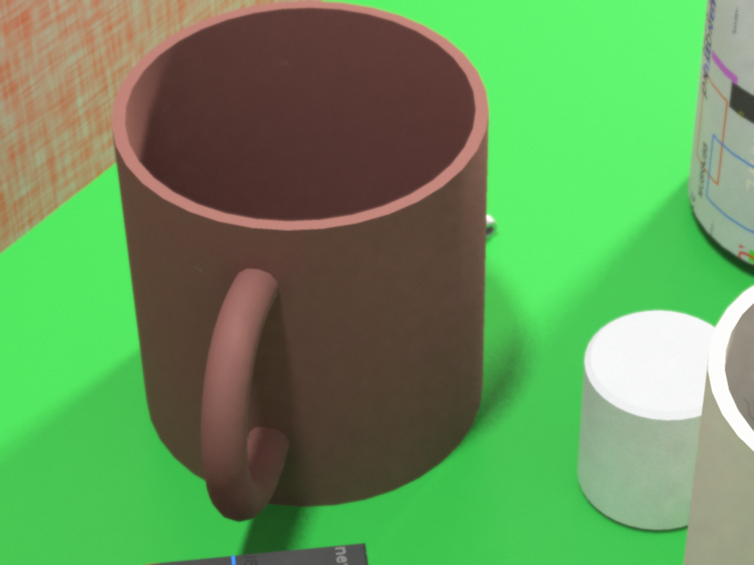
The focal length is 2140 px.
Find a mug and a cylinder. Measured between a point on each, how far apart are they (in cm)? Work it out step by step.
Mug: pixel (310, 289), depth ≈ 46.8 cm
Cylinder: pixel (643, 417), depth ≈ 48.2 cm
Gap across the image ≈ 8.0 cm
Depth gap = 48.2 - 46.8 = 1.4 cm
Distance = √(gap across the image² + depth gap²) = √(8.0² + 1.4²) = 8.1 cm
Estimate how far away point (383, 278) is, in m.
0.471
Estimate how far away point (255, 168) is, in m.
0.547
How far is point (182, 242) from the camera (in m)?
0.469
